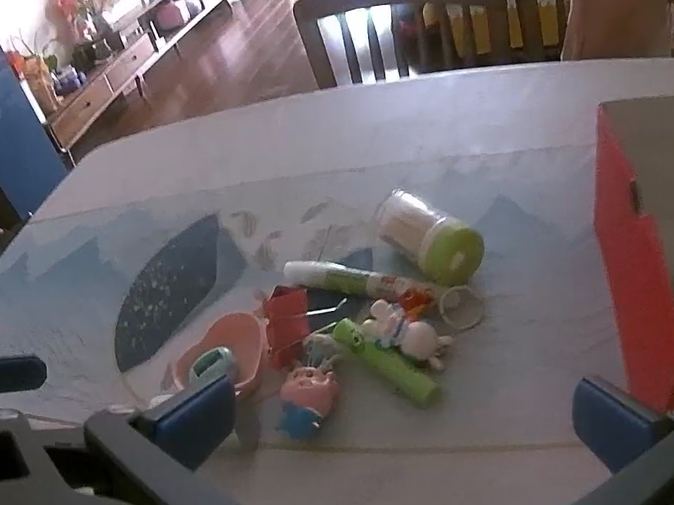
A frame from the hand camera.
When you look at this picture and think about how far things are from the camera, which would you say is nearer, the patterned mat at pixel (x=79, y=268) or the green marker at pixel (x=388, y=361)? The green marker
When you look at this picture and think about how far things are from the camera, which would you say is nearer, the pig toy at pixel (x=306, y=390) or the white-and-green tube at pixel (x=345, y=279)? The pig toy
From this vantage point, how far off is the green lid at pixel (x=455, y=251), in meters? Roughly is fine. 0.35 m
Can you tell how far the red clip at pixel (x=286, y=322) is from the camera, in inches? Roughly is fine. 13 in
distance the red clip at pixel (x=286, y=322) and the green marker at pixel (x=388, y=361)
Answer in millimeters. 71 mm
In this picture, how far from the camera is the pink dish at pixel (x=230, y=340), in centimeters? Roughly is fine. 36 cm
